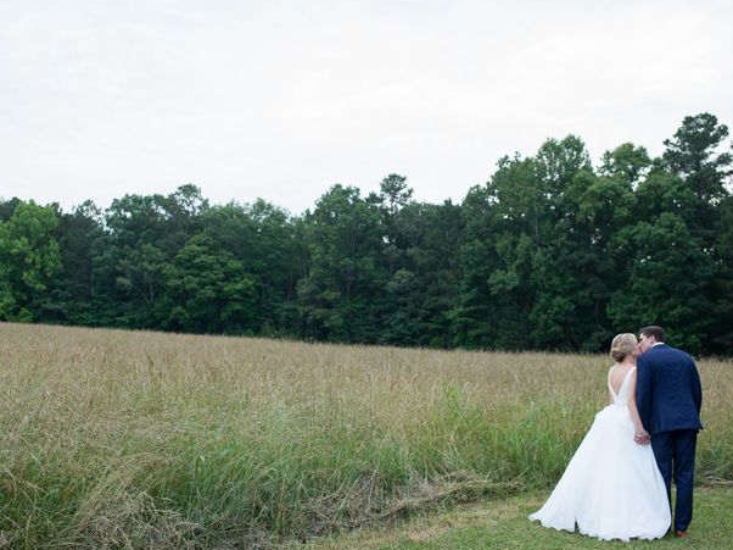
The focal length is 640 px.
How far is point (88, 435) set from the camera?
5475mm

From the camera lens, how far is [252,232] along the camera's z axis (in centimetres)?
5700

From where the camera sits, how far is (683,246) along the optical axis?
3360cm

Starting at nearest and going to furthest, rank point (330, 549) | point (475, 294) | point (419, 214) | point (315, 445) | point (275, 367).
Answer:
point (330, 549) → point (315, 445) → point (275, 367) → point (475, 294) → point (419, 214)

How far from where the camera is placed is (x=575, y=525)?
6382mm

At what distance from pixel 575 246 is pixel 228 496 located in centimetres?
3573

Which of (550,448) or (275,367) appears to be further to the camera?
(275,367)

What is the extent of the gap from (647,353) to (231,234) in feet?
170

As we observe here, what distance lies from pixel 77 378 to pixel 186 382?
4.20ft

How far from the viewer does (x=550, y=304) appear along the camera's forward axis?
37.7 metres

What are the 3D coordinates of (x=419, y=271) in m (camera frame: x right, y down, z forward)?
(3.95, -0.27, 47.82)

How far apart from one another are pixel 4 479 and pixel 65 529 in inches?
22.4

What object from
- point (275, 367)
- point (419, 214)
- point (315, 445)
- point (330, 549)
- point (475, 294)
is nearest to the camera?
point (330, 549)

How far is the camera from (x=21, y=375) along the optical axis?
24.6 ft

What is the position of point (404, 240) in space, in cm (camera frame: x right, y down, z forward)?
(306, -272, 5106)

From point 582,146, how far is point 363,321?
1935 centimetres

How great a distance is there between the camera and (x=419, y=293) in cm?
4623

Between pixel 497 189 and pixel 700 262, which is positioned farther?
pixel 497 189

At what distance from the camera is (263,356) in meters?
13.1

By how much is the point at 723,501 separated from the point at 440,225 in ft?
134

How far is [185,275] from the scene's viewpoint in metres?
53.0

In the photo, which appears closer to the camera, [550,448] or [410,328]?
[550,448]

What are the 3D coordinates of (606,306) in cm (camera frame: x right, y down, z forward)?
(1355, 178, 3616)
